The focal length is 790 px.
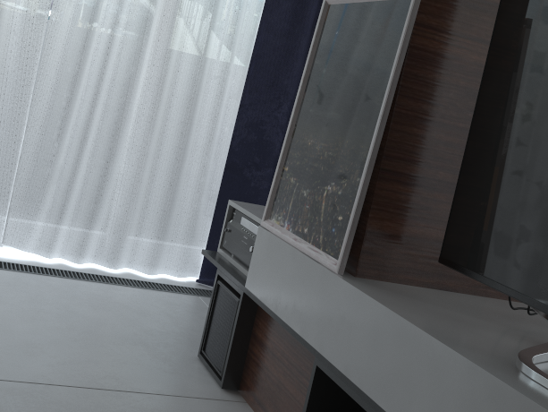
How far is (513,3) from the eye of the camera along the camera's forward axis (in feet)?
5.83

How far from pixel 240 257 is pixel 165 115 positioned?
3.49ft

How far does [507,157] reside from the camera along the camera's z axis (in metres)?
1.73

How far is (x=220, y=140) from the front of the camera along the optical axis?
11.7ft

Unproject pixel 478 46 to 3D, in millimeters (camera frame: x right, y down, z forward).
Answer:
(497, -389, 1935)

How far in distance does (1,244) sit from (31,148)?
1.38 feet

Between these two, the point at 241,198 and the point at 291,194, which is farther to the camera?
the point at 241,198

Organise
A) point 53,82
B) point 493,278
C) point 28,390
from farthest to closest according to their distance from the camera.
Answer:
1. point 53,82
2. point 28,390
3. point 493,278

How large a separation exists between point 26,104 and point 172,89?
25.1 inches

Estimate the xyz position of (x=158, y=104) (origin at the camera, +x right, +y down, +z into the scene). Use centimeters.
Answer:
(-50, -44, 336)

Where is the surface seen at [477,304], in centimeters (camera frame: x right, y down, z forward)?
(48, 23, 197)

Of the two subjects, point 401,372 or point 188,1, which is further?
point 188,1

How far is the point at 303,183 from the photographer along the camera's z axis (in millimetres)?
2180

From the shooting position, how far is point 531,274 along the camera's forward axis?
5.33 feet

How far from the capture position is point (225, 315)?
2487mm

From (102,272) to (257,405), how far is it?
4.27 ft

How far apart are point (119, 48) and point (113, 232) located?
2.60ft

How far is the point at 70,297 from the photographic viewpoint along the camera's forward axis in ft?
9.59

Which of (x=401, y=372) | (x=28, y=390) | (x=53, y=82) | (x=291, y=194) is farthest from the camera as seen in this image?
(x=53, y=82)

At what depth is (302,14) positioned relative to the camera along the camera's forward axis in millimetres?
3495

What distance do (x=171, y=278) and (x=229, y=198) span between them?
44 centimetres

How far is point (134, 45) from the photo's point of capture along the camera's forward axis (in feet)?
10.7

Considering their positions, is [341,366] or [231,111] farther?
[231,111]
